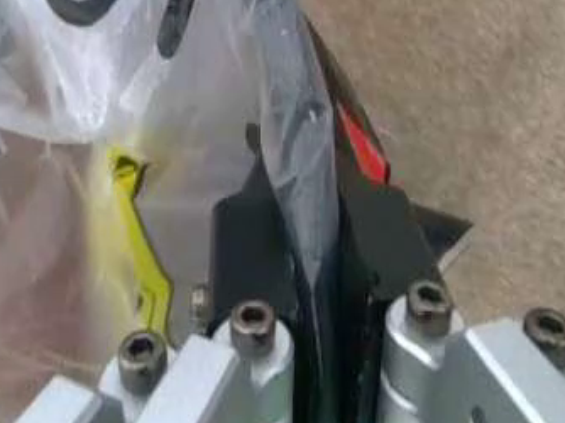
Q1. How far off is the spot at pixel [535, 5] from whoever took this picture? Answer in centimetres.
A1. Estimated at 34.9 cm.

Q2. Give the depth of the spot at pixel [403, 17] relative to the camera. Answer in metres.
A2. Around 0.371 m.

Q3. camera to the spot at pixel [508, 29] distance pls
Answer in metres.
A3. About 0.352 m from the camera.

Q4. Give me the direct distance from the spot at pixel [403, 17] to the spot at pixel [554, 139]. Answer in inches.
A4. approx 4.3 in

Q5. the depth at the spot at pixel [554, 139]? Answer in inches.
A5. Depth: 13.4 in.

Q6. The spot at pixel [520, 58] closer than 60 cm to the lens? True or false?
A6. True.

